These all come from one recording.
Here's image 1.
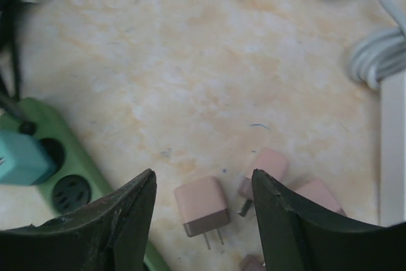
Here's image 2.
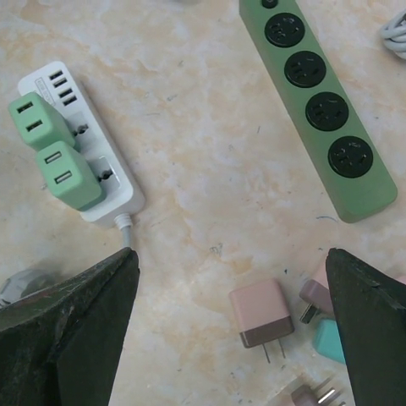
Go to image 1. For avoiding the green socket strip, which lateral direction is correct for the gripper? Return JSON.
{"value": "right"}
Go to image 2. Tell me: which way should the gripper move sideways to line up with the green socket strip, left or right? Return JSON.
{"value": "right"}
